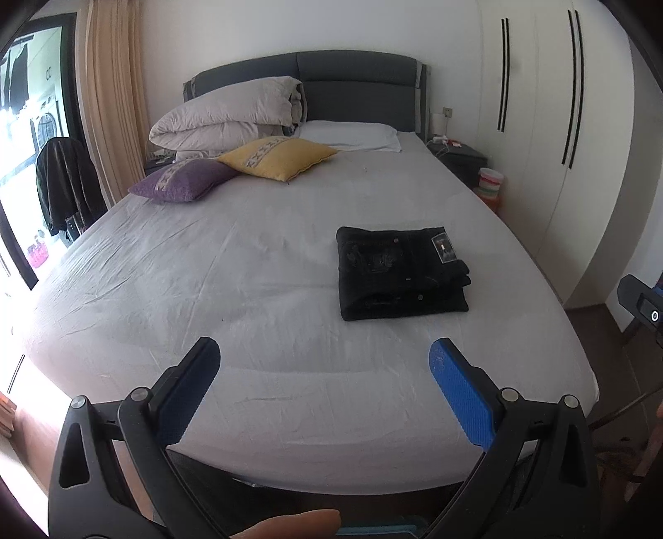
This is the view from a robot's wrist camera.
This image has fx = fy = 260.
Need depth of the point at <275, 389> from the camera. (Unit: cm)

35.0 cm.

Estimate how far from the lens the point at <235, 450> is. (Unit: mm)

279 mm.

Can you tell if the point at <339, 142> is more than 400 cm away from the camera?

No.

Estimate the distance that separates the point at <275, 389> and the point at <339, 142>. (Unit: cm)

162.0 cm.

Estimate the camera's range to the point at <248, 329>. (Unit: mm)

454 mm.

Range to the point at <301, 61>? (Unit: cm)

168.7 cm.

